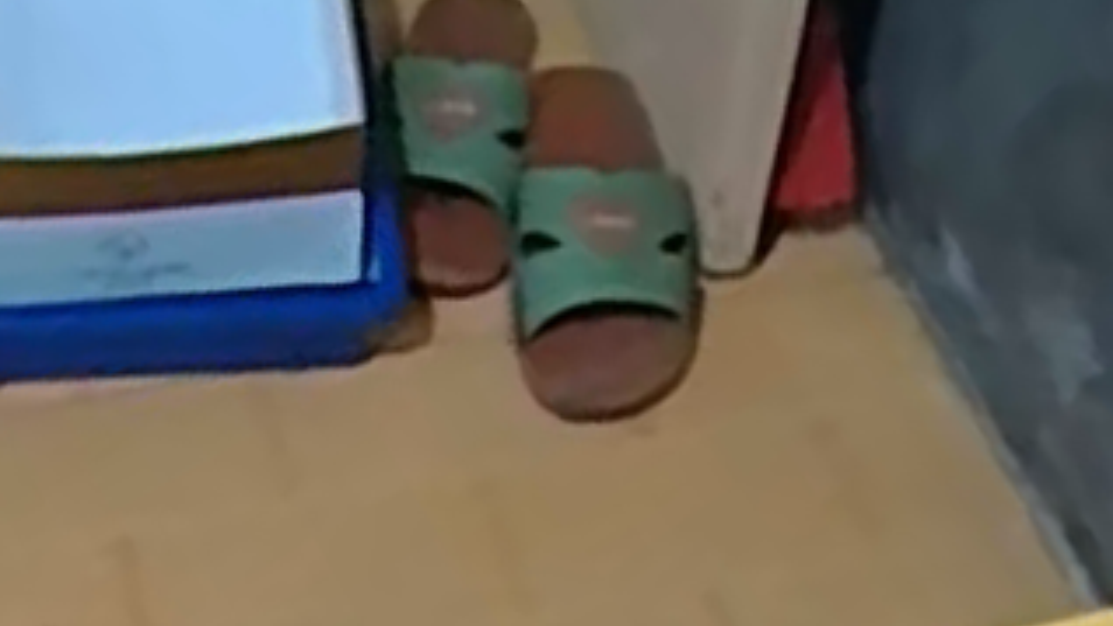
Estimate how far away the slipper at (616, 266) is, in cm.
111.4
